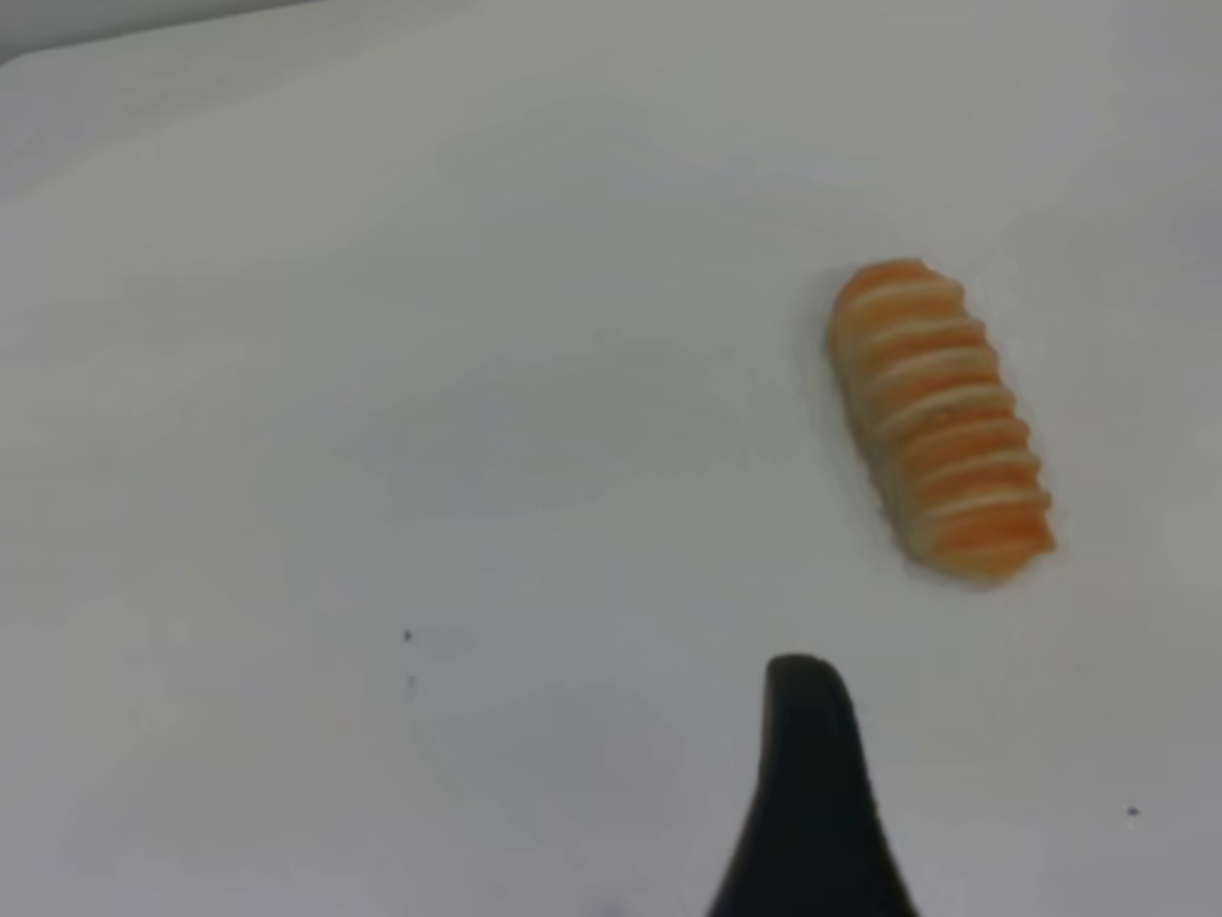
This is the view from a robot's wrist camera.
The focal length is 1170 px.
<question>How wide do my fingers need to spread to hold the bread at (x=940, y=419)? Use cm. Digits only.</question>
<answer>6.2</answer>
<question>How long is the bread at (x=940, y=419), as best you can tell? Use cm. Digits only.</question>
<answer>13.8</answer>
